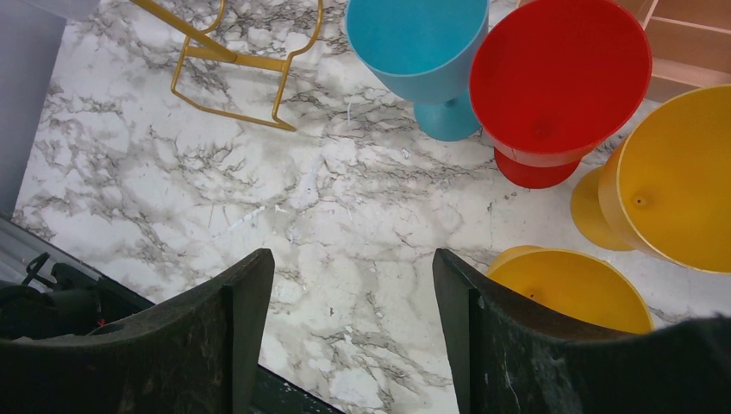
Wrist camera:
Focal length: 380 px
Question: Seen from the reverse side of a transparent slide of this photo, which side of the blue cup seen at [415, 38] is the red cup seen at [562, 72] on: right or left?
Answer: left

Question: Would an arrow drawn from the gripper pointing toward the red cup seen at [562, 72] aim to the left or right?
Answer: right

